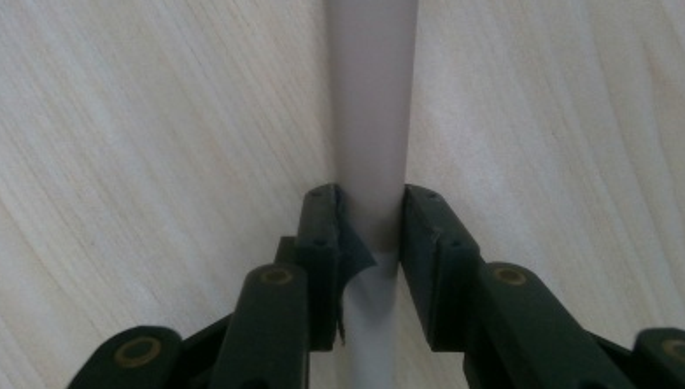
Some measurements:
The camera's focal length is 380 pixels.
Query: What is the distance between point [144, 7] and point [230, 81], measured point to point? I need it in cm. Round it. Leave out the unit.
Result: 3
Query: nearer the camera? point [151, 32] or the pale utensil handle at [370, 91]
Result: pale utensil handle at [370, 91]
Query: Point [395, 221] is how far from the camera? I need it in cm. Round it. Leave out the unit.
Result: 9
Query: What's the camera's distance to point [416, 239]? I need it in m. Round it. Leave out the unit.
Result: 0.08
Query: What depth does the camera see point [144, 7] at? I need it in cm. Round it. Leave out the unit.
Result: 10
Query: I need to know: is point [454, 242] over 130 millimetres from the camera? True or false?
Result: false
